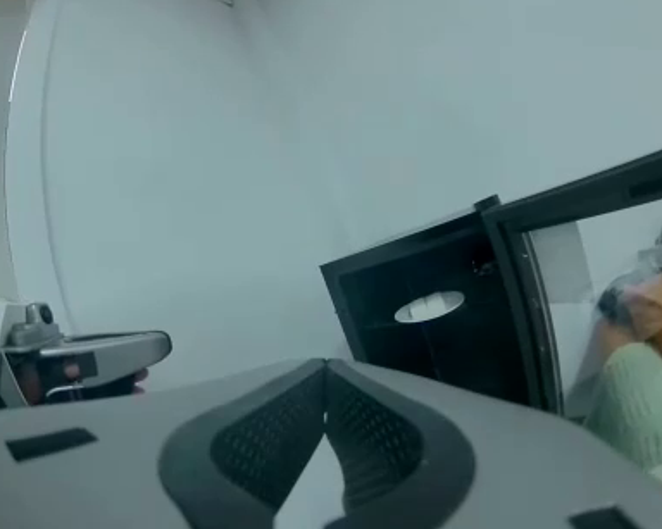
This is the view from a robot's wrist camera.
Does point <297, 6> lie farther from the camera than point <443, 54>?
Answer: Yes
How far away does point <283, 204> sit from the point where this was shot (centimeters)? Leave out the unit.
Answer: 100.7
How far is point <112, 143> from me, looking through this camera (centimeters)? Leave out the unit.
Answer: 55.5
